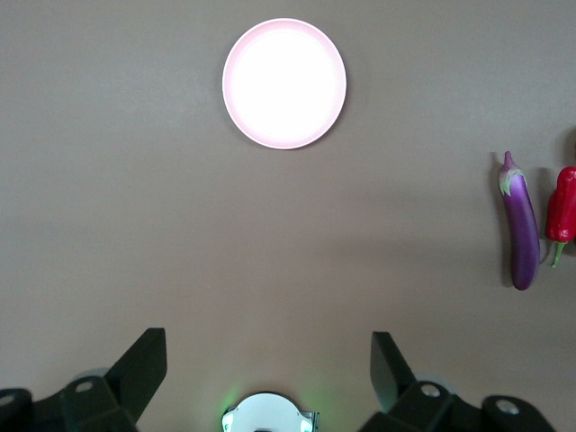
<question>Depth to the purple eggplant, please.</question>
<answer>23.4 inches</answer>
<question>Depth to the pink plate, please.</question>
<answer>22.3 inches</answer>
<question>Exceeds 20 inches in width: the pink plate? Answer yes or no.</question>
<answer>No</answer>
